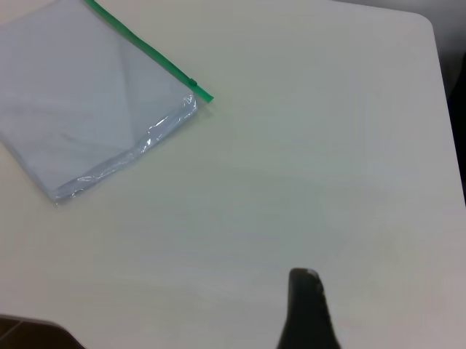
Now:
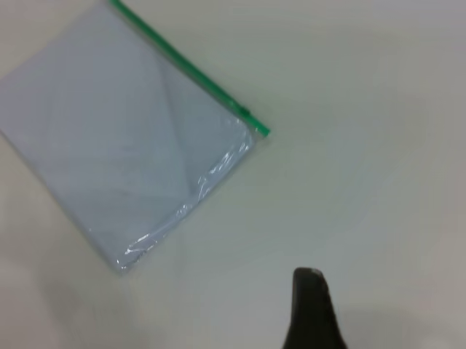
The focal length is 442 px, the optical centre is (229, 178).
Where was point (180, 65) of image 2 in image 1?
[137, 43]
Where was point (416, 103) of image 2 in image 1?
[335, 91]
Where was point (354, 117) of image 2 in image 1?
[285, 96]
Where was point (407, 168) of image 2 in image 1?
[327, 136]
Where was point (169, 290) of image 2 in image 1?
[103, 220]
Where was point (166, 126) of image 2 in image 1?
[118, 88]
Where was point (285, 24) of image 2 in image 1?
[232, 26]
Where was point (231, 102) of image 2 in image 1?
[180, 74]
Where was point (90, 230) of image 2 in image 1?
[30, 164]
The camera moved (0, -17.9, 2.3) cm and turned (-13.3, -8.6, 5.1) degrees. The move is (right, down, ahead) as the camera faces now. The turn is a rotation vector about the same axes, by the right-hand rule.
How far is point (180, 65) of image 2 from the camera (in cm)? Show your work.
Same point in image 1: (137, 43)
Lens distortion: small
With the camera's turn undone = (137, 43) rotated by (13.3, 8.6, -5.1) degrees = (182, -68)
Parallax in y = -68 - 65 = -133 px
Pixels from centre = -68 - 178 = -246 px
Depth = (focal length * move down - pixels from centre * move ahead) / parallax = (442 * (-17.9) - (-246) * 2.3) / (-133) = (-7911.8 - (-565.8)) / (-133) = -7346 / (-133) = 55.2 cm
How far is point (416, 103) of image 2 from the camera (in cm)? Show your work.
Same point in image 1: (335, 91)
Lens distortion: small
With the camera's turn undone = (335, 91) rotated by (13.3, 8.6, -5.1) degrees = (406, -45)
Parallax in y = -45 - 103 = -148 px
Pixels from centre = -45 - 178 = -223 px
Depth = (focal length * move down - pixels from centre * move ahead) / parallax = (442 * (-17.9) - (-223) * 2.3) / (-148) = (-7911.8 - (-512.9)) / (-148) = -7398.9 / (-148) = 50.0 cm
